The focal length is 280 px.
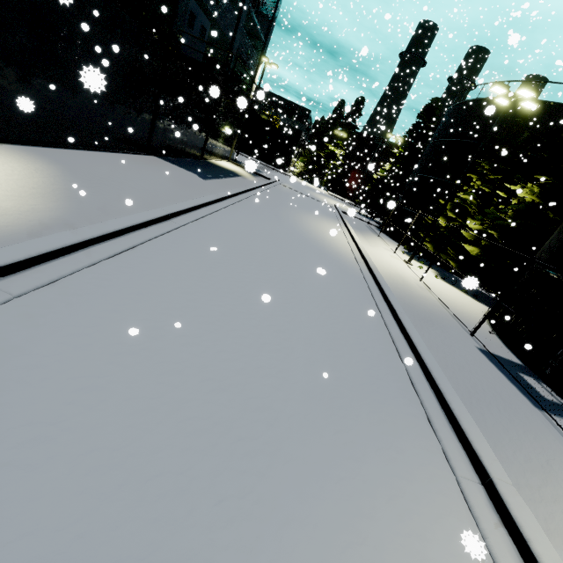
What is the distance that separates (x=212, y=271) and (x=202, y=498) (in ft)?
15.4

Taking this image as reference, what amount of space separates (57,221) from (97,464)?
5850mm

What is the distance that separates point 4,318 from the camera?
3416mm

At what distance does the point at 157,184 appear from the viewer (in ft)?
37.7

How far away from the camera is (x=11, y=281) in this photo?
12.6 feet

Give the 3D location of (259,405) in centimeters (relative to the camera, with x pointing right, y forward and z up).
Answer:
(-30, 378, -166)

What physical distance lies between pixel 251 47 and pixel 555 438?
30.1m

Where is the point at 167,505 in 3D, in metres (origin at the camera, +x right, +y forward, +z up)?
(-0.99, 2.44, -1.94)

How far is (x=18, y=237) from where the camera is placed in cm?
521

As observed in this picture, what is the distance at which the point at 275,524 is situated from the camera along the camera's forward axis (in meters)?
2.65

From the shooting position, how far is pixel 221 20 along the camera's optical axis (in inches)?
683

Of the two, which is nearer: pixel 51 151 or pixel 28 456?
pixel 28 456

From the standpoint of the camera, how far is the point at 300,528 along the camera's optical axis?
8.83 ft

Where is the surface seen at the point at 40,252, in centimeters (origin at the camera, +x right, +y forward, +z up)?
(-369, 430, 44)

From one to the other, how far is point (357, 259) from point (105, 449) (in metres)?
12.5

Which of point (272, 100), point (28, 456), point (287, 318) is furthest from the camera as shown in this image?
point (272, 100)

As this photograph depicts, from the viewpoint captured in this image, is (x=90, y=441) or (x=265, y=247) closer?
(x=90, y=441)

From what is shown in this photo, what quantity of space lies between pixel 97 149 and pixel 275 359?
12.4 m

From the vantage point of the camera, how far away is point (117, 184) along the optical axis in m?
9.49

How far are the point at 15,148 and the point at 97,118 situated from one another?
13.5 feet

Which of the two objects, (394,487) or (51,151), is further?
(51,151)

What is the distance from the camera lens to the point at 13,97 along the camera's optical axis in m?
8.02

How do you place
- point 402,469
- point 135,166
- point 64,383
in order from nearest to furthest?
point 64,383
point 402,469
point 135,166
